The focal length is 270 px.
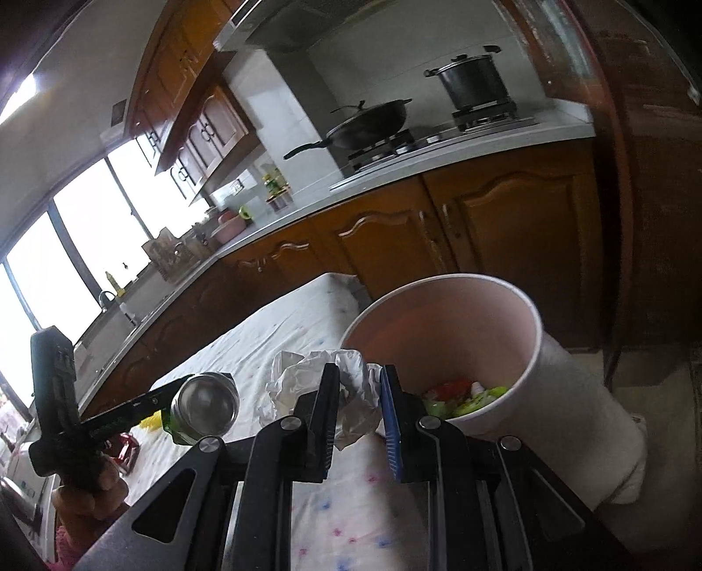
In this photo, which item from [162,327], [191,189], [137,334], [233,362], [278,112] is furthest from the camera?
[191,189]

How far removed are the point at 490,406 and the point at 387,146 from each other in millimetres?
882

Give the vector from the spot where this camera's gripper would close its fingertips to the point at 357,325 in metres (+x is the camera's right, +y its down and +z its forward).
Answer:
(0.001, -0.011, 0.166)

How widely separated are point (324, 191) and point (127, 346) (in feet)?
4.208

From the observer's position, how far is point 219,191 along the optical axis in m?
1.935

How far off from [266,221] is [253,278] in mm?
323

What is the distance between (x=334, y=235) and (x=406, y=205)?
0.972ft

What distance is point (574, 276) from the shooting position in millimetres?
550

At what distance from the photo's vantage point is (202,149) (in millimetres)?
1255

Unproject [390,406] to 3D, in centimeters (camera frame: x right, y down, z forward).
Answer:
(1.2, 3.6, 8.9)

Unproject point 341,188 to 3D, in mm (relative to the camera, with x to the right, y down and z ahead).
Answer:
(-46, -355, 791)

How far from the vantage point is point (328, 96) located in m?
0.983

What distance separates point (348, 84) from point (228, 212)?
1359 mm

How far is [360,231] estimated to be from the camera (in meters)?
0.830

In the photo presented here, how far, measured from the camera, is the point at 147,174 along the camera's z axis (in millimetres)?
1547

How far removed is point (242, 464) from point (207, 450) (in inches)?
0.44

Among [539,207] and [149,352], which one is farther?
[149,352]

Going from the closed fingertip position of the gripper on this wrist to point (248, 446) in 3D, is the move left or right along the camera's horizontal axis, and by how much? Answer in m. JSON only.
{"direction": "left", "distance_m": 0.035}

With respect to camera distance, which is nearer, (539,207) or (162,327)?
(539,207)

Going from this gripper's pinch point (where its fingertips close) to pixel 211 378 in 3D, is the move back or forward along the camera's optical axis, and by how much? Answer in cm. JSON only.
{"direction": "forward", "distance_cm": 3.8}

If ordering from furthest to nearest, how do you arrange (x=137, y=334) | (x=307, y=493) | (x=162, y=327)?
1. (x=162, y=327)
2. (x=137, y=334)
3. (x=307, y=493)

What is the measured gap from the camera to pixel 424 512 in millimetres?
160

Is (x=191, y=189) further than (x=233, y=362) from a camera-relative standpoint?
Yes

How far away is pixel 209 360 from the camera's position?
1.723 feet

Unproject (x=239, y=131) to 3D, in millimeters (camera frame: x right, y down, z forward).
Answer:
(-580, -842, 1054)

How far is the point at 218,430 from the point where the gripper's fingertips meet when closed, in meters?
0.124

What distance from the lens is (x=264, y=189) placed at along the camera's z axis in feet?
5.310
